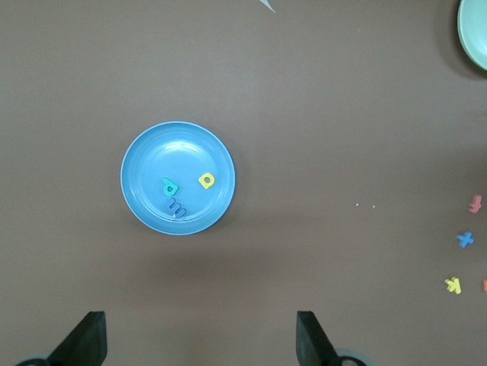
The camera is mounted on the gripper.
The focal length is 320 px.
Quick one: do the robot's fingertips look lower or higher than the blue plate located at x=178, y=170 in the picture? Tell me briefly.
In the picture, the robot's fingertips appear lower than the blue plate located at x=178, y=170.
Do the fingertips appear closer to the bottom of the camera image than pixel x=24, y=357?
No.
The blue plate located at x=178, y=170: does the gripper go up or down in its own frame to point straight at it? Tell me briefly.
It's up.
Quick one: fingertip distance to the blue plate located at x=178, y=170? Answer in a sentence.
The gap between the jaw tips and the blue plate located at x=178, y=170 is about 42.6 cm.
